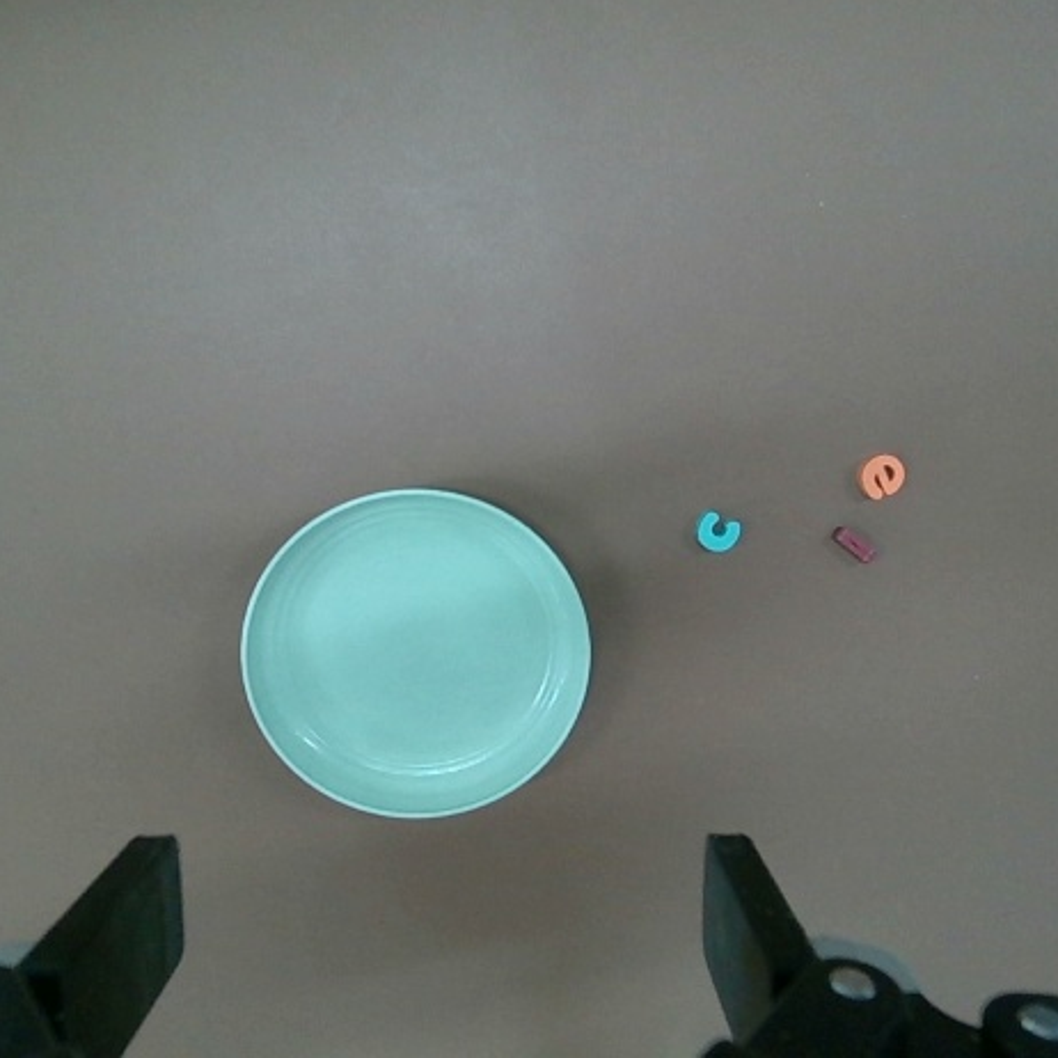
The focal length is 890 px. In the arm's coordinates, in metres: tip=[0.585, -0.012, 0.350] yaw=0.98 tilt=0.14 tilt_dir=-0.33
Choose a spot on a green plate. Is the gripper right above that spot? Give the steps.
Green plate: at (415, 644)
Going straight down, the gripper lands at: (460, 495)
Error right in the image: about -0.029 m
Error up in the image: about -0.092 m
Image right, in the arm's axes = (cos(yaw), sin(yaw)) = (cos(0.98), sin(0.98)) = (0.557, 0.830)
Image up, in the arm's axes = (-sin(yaw), cos(yaw)) = (-0.830, 0.557)
Move = error right * image right + error up * image up = -0.029 * (0.557, 0.830) + (-0.092) * (-0.830, 0.557) = (0.060, -0.075) m
Target = tip + move = (0.585, -0.012) + (0.060, -0.075) = (0.645, -0.087) m
Distance to move = sqrt(0.060^2 + (-0.075)^2) = 0.096 m
Lined up (within 0.02 m)? 0.096 >= 0.02, so no
